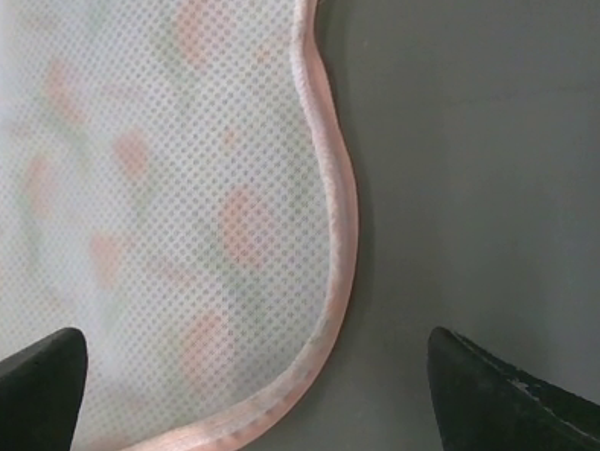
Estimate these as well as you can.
Prompt: How far into the scene is the point at (111, 67), counting from the camera? Answer in inches. Reply in plain English.
Response: Looks like 9.3 in.

Prompt: How far does the point at (0, 8) lie from the point of view of this shot? Answer in inches. Reply in plain English.
Response: Roughly 10.4 in from the viewpoint.

Prompt: Is the point at (17, 275) nearer to the point the photo was taken from than the point at (568, 8)? Return a boolean.
Response: False

Prompt: Distance of the point at (140, 147) from the lens? Answer in inches. Reply in plain English.
Response: The depth is 9.1 in.

Prompt: What's the camera depth reading for the point at (574, 259)? Answer in inches. Reply in plain English.
Response: I'd say 7.2 in.

